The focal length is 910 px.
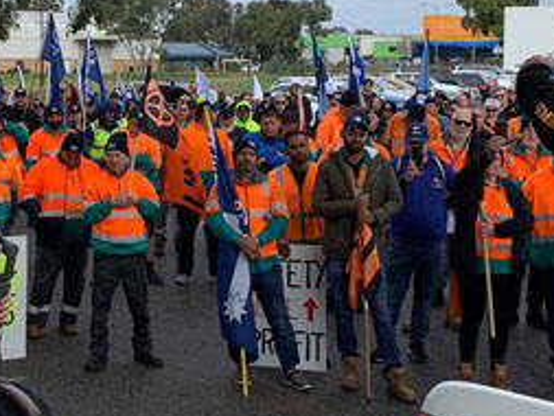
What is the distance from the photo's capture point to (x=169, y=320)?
973cm

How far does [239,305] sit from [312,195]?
1140 millimetres

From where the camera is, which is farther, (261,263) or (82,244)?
(82,244)

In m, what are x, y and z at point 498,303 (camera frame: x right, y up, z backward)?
(1.84, -0.80, -7.88)

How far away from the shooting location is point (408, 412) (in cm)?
705

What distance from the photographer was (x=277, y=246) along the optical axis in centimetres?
780

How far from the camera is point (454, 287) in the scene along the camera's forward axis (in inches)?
371

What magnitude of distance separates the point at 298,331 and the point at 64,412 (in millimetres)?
2174

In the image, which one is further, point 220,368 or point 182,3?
point 182,3

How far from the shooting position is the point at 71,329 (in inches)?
358

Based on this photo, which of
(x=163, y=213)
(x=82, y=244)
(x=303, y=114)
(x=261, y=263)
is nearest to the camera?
(x=261, y=263)

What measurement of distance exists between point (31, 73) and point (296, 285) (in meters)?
63.9

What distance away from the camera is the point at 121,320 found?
9.66 m

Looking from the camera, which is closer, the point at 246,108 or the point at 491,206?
the point at 491,206

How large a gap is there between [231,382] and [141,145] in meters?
4.48

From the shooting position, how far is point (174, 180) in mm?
12173

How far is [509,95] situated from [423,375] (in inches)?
570

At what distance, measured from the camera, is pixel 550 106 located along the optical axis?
3337mm

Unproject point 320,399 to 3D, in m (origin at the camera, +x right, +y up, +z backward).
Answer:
(0.34, -1.54, -7.41)

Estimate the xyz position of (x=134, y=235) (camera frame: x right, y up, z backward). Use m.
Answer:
(-1.30, -0.25, -8.21)

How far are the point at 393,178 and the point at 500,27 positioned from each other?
54534 millimetres

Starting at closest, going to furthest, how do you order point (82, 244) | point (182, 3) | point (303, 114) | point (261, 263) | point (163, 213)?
point (261, 263)
point (82, 244)
point (163, 213)
point (303, 114)
point (182, 3)

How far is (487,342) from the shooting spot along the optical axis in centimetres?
906
